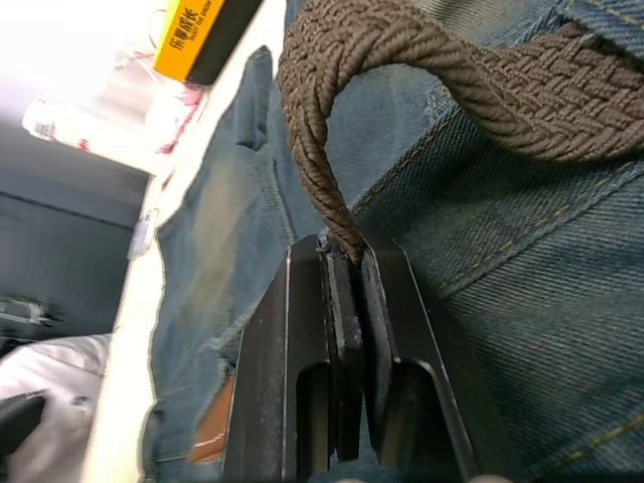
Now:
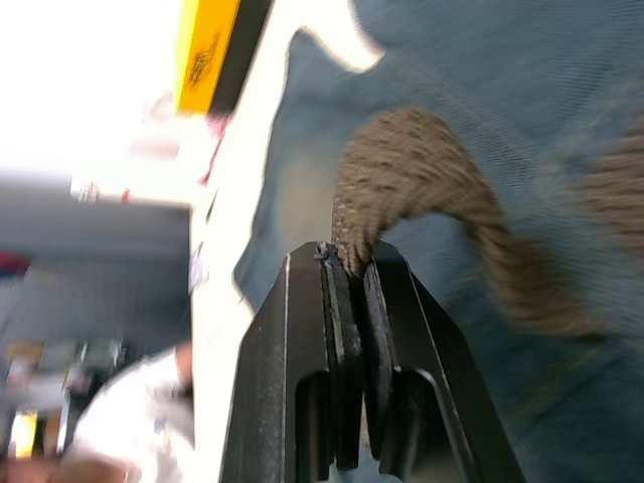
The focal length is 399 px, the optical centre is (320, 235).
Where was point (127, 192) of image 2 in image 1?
[84, 142]
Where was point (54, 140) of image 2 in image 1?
[16, 68]
